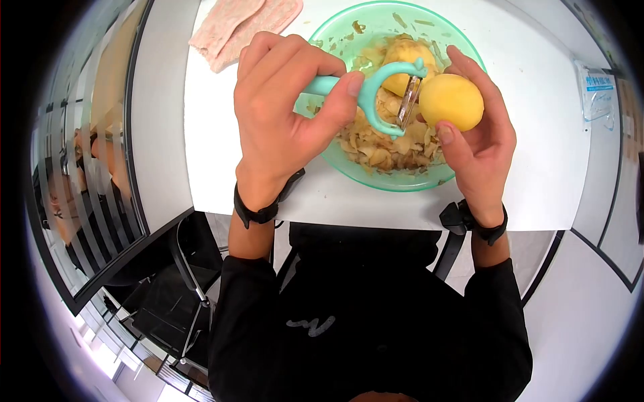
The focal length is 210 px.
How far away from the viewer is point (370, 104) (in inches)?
5.35

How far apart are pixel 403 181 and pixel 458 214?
95 millimetres

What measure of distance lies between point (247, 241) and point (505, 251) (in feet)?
1.41

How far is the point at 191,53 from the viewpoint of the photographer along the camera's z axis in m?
0.23

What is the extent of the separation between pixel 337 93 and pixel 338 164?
0.362 feet

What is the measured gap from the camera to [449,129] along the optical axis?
12.9 cm

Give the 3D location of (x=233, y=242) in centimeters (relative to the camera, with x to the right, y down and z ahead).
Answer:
(-17.1, 7.1, 29.9)

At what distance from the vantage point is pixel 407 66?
0.11m

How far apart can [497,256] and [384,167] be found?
9.76 inches

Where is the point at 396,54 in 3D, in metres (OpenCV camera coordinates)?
(0.067, -0.168, 0.189)

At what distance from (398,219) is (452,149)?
205 mm

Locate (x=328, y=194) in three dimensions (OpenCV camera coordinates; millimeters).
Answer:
(-15, -7, 318)

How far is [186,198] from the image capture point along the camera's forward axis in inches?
12.62

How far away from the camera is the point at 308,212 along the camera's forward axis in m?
0.33

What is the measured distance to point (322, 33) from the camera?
16.7cm

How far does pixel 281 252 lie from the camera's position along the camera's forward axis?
1213 mm

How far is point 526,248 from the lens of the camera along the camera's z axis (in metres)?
1.06

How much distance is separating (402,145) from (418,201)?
0.359 ft
